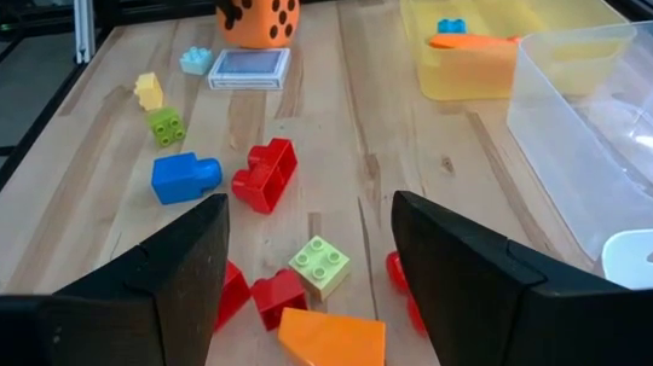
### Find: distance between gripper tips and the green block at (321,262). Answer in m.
0.181 metres

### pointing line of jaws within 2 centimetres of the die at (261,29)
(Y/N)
N

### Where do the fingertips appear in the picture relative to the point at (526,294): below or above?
above

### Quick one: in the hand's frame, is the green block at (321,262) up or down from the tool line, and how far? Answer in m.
down by 0.118 metres

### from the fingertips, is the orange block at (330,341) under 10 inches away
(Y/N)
Y

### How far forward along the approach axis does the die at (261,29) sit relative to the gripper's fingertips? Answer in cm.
41.8 centimetres

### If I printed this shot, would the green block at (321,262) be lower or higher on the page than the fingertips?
lower

